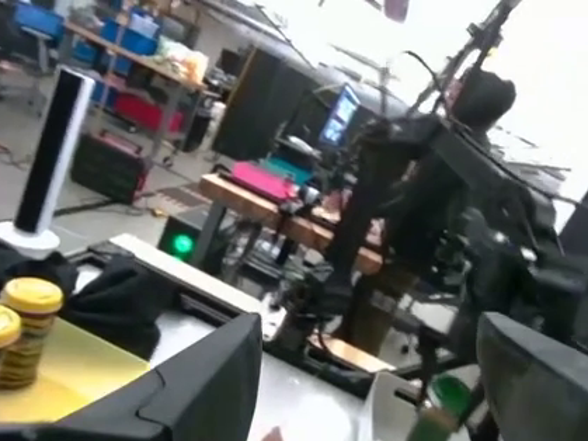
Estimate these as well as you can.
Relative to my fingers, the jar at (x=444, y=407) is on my right.
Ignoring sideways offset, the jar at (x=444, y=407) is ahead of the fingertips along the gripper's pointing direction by 0.322m.
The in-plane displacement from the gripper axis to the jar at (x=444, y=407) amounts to 0.113m right and 0.276m down.
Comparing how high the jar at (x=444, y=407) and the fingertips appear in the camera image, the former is lower.
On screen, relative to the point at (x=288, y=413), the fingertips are higher.
